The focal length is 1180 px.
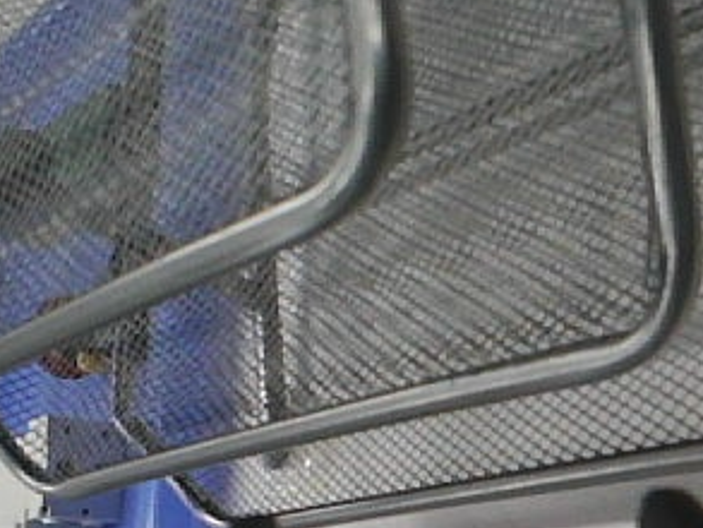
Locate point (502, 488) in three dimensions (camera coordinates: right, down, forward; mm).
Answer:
(35, 51, 269)

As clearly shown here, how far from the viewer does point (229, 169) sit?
0.191m

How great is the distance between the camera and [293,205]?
0.151 meters

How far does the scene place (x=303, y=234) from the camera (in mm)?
152

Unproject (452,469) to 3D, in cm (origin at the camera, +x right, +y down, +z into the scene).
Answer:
(2.5, 5.1, 29.4)

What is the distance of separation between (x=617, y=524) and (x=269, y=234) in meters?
0.176

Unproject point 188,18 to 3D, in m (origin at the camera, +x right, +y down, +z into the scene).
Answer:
(-0.030, -0.045, 0.220)

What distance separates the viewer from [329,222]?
14.9 cm

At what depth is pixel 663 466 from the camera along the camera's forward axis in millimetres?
235

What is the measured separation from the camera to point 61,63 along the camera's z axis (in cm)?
26.3

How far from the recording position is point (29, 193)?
261 mm

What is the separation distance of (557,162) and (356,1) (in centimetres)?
20.3

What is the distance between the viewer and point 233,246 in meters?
0.163

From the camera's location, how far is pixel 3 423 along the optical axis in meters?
0.344
